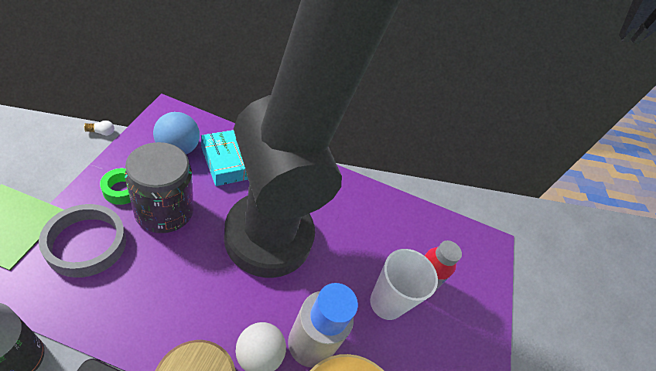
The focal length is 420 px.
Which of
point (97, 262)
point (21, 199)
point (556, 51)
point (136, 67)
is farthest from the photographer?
point (136, 67)

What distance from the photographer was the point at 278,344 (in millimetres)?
462

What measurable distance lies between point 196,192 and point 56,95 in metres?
0.693

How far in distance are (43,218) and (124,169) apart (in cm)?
11.5

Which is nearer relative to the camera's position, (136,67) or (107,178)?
(107,178)

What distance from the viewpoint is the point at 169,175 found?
19.70 inches

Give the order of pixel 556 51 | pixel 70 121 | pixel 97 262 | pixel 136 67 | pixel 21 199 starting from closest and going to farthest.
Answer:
pixel 97 262
pixel 21 199
pixel 70 121
pixel 556 51
pixel 136 67

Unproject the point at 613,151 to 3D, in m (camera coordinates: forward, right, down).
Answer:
(2.107, 1.443, -0.170)

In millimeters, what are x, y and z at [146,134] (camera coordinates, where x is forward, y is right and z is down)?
(666, -289, -82)

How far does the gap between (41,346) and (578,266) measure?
0.766 m

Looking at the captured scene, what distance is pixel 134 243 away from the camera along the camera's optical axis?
55.0cm

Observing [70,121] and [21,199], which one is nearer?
[21,199]

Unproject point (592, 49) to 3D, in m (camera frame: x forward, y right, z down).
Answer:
(0.906, 0.575, -0.296)

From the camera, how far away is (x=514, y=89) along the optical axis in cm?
99.4

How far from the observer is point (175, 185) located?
50.1 cm

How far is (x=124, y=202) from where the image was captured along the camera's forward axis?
57.8 cm

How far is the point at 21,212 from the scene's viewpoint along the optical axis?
53.9 centimetres

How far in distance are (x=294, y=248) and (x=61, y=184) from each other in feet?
1.109

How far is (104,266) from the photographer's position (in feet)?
1.686

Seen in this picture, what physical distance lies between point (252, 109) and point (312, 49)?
137 mm

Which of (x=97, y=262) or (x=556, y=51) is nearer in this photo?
(x=97, y=262)

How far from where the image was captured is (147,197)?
498 mm

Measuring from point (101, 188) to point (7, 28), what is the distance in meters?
0.625
